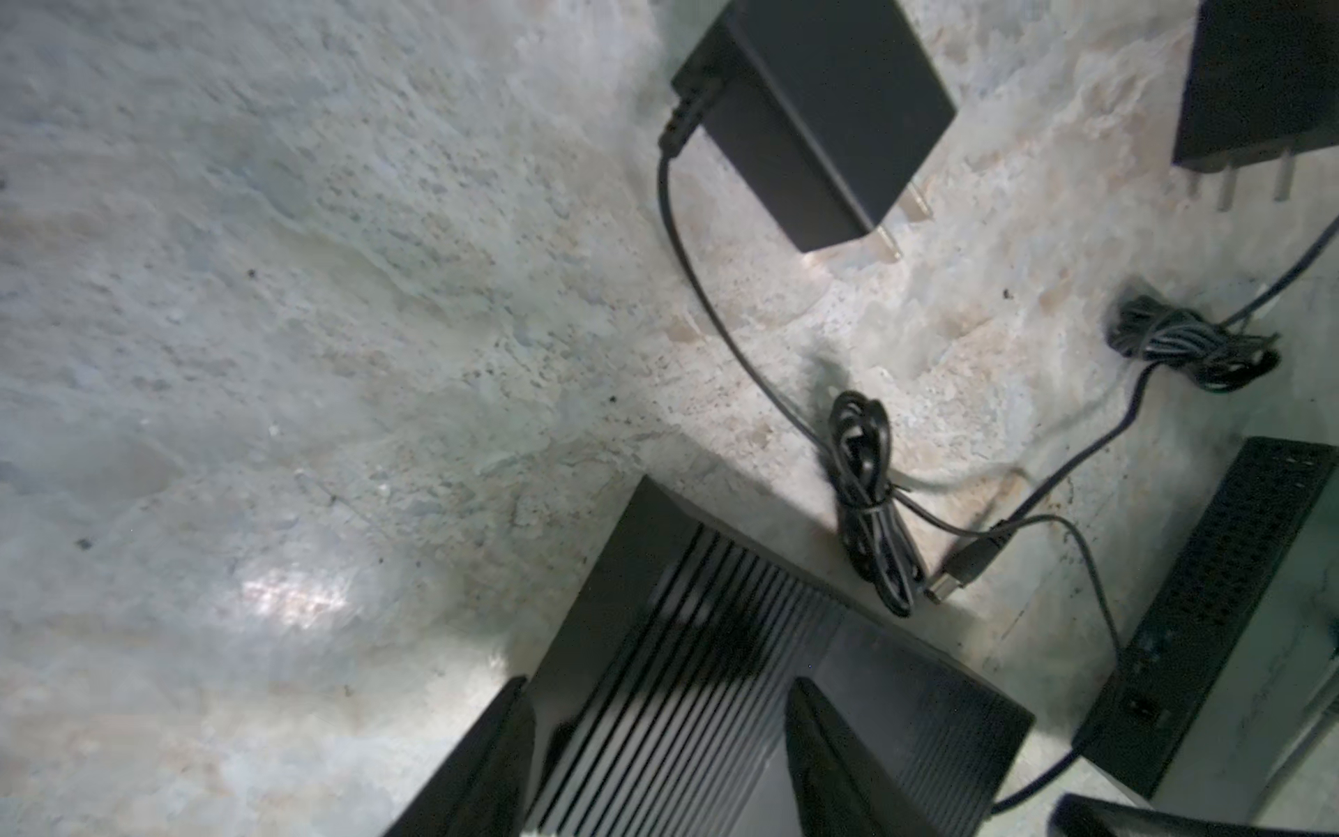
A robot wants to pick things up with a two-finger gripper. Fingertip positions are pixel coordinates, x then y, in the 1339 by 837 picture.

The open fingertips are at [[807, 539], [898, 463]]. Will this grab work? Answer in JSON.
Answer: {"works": true}

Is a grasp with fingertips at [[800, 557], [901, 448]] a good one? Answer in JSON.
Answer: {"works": true}

